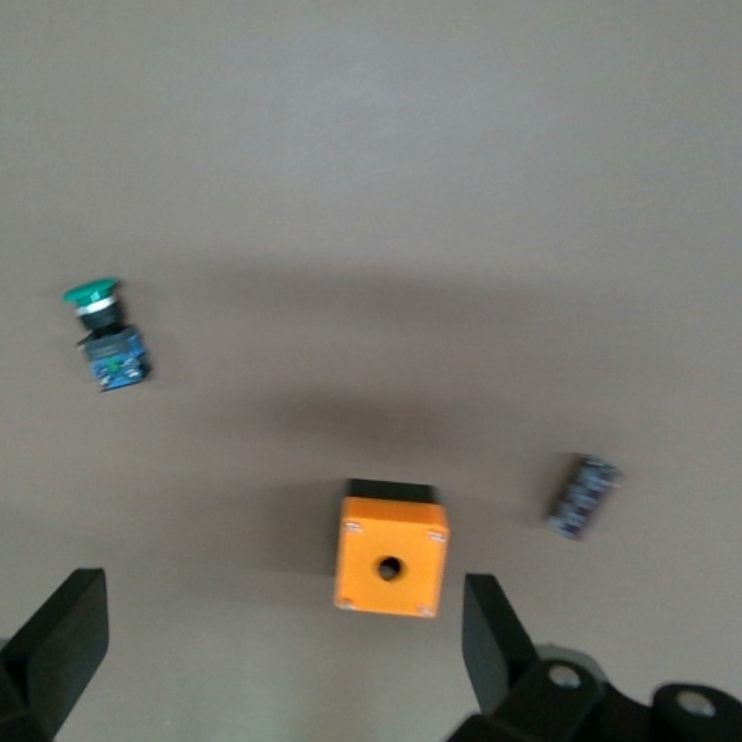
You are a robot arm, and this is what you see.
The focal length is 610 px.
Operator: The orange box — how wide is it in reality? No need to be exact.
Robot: about 76 millimeters
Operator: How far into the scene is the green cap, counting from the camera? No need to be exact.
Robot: about 426 millimeters
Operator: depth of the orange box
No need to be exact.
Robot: about 438 millimeters
